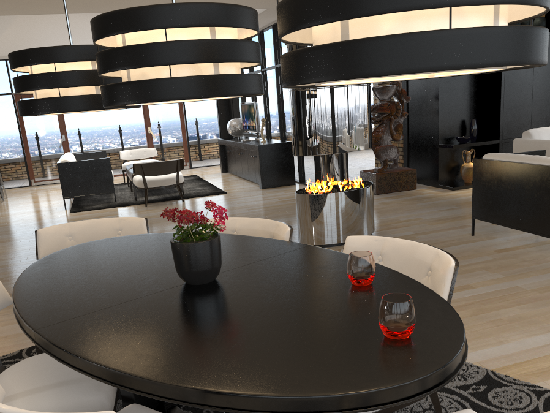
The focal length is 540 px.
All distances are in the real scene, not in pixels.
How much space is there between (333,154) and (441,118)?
3.28 meters

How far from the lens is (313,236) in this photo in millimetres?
5221

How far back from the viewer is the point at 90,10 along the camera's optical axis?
287 inches

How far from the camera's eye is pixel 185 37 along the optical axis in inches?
64.6

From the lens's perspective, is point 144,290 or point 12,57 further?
point 12,57

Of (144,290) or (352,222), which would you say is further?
(352,222)

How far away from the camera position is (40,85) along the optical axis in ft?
7.42

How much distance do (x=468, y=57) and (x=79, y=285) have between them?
1.66 metres

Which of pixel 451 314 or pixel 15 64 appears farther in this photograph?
pixel 15 64

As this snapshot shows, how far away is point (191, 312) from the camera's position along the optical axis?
1694 mm

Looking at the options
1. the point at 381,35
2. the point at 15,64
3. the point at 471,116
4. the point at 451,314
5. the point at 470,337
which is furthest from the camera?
the point at 471,116

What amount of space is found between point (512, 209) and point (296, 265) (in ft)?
10.7

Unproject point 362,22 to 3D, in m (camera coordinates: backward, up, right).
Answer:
(-1.01, 0.33, 0.16)

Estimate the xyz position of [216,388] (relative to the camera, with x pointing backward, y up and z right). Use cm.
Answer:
(-121, -42, -13)

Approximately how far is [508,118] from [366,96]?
3.58 metres

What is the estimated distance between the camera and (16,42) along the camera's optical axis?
11.3m

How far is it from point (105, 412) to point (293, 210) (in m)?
6.16

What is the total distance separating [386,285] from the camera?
1.80 m

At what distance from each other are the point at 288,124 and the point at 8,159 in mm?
6585

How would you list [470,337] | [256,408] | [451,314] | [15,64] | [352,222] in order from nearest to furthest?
[256,408], [451,314], [15,64], [470,337], [352,222]

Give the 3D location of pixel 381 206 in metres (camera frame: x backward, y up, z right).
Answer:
(-6.99, -0.01, 1.38)

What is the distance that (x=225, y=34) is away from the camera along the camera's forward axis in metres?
1.72

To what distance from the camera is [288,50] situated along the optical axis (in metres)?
5.01
